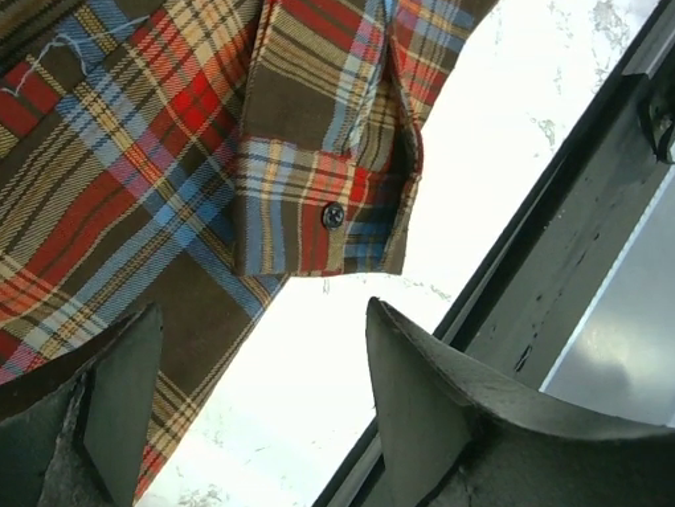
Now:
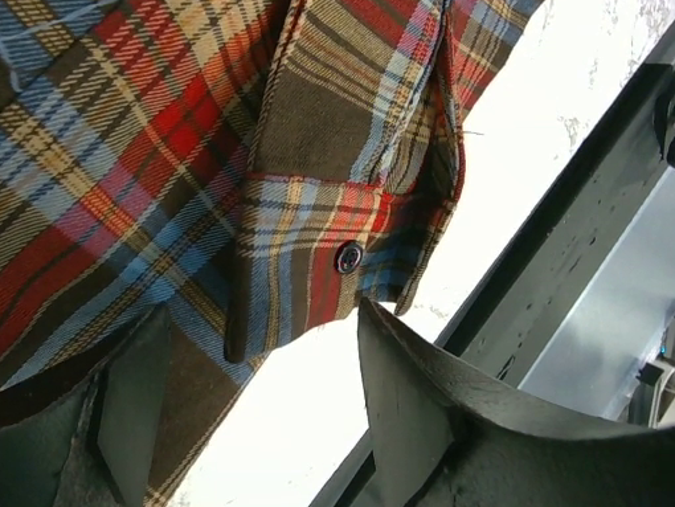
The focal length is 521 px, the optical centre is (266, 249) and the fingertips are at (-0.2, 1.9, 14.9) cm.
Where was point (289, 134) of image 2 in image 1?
[267, 109]
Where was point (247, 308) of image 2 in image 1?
[244, 233]
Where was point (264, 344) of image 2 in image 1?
[261, 265]
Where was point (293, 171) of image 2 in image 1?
[273, 135]
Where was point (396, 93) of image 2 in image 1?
[353, 85]
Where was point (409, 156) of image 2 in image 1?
[378, 140]
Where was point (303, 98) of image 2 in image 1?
[277, 85]
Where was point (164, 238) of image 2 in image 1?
[185, 192]
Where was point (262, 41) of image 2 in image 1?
[245, 50]
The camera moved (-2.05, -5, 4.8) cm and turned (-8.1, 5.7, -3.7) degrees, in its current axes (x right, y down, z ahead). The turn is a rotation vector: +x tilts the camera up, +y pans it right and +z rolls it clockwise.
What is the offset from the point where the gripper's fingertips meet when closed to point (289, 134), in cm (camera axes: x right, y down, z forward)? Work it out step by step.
Match in image 1: (267, 109)
Lens distortion: small
Without the rotation = (267, 109) rotated by (8.1, -5.7, 3.7) degrees = (226, 24)
Parallax in y = 24 − 134 = -110 px
Pixels from centre = 24 − 249 = -225 px
Depth = (focal length × move down − pixels from centre × move ahead) / parallax = (521 × (-5) − (-225) × 4.8) / (-110) = (-2605 − (-1080)) / (-110) = -1525 / (-110) = 13.9 cm
Right of the camera = (x − centre x) × depth / focal length = (289 − 266) × 13.9 / 521 = 0.6 cm
Down from the camera = (y − centre y) × depth / focal length = (134 − 249) × 13.9 / 521 = -3.1 cm
From the fingertips = (right, down, depth) − fingertips = (0.6, -3.1, 13.9) − (-0.2, 1.9, 14.9) = (0.8, -5.0, -1.0) cm
Would the fingertips close on that exact spot? no
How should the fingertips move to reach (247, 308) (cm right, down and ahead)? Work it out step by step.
Match in image 1: (244, 233)
Lens distortion: small
Without the rotation = (244, 233) rotated by (8.1, -5.7, 3.7) degrees = (194, 155)
Parallax in y = 155 − 308 = -153 px
Pixels from centre = 155 − 249 = -94 px
Depth = (focal length × move down − pixels from centre × move ahead) / parallax = (521 × (-5) − (-94) × 4.8) / (-153) = (-2605 − (-451.2)) / (-153) = -2153.8 / (-153) = 14.1 cm
Right of the camera = (x − centre x) × depth / focal length = (247 − 266) × 14.1 / 521 = -0.5 cm
Down from the camera = (y − centre y) × depth / focal length = (308 − 249) × 14.1 / 521 = 1.6 cm
From the fingertips = (right, down, depth) − fingertips = (-0.5, 1.6, 14.1) − (-0.2, 1.9, 14.9) = (-0.3, -0.3, -0.8) cm
Would the fingertips close on that exact spot? yes
